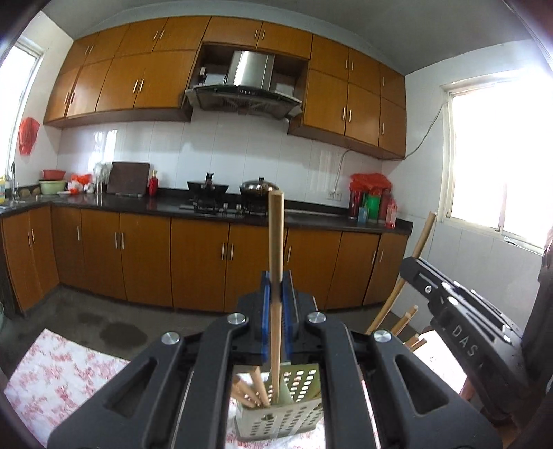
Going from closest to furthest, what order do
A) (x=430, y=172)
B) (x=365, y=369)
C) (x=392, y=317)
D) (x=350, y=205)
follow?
(x=365, y=369) < (x=430, y=172) < (x=392, y=317) < (x=350, y=205)

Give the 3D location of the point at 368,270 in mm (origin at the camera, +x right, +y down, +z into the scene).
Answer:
(781, 377, 1623)

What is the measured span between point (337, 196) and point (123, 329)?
2.161 meters

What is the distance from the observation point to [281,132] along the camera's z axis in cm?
180.7

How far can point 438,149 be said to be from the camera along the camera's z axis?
1333mm

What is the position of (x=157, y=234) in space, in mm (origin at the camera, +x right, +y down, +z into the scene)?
(-744, 57, 1201)

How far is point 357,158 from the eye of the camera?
2025 mm

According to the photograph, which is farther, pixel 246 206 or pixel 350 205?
pixel 350 205

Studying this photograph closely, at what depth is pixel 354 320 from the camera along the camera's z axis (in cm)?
157.3

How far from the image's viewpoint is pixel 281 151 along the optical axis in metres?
1.843

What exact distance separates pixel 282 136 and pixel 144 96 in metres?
1.248

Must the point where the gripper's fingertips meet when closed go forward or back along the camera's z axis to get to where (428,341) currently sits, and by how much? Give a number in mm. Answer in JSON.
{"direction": "forward", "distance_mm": 320}

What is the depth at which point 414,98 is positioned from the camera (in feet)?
4.960

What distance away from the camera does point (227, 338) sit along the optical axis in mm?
66

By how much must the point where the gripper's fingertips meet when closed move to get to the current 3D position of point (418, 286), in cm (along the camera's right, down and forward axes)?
(11.2, 1.3, 0.4)

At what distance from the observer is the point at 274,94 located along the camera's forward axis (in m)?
1.289

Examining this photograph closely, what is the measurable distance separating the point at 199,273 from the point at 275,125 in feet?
4.586

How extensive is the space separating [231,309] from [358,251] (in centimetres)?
105.5

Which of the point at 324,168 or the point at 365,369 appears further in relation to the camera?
the point at 324,168

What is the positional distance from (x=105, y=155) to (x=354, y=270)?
247.5 cm

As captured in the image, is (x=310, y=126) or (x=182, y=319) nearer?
(x=182, y=319)

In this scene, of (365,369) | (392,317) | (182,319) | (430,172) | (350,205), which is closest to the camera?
(365,369)

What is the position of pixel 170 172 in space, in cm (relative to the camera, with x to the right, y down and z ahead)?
(-91.3, -45.8, 165.5)

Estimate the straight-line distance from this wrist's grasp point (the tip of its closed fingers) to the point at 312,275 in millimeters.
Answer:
1439

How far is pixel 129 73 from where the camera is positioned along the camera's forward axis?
105.0 centimetres

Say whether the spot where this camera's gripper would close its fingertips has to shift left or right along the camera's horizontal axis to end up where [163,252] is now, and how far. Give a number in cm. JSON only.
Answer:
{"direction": "left", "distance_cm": 72.0}

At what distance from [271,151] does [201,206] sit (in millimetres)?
816
